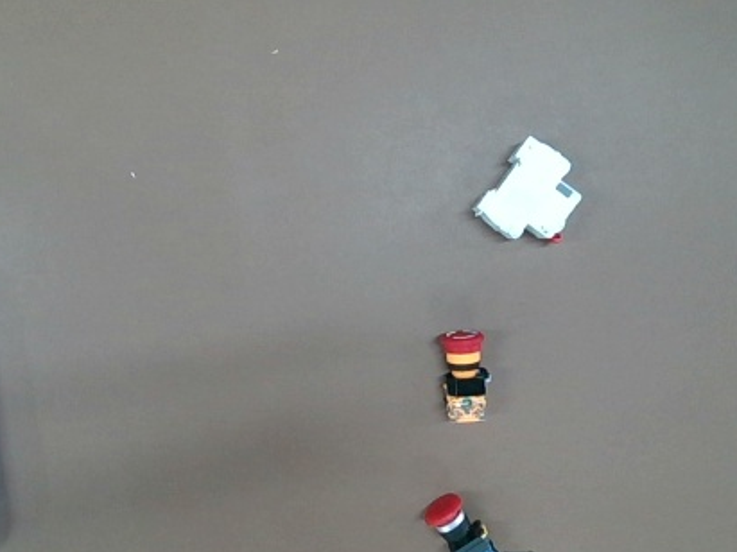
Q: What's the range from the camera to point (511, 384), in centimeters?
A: 62.8 cm
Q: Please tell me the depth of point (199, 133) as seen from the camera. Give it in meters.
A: 0.620 m
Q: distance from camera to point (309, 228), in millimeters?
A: 623 mm
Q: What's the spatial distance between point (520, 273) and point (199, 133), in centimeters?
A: 31.2 cm
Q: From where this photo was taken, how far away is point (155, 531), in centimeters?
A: 63.8 cm
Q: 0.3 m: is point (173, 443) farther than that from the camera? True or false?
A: True
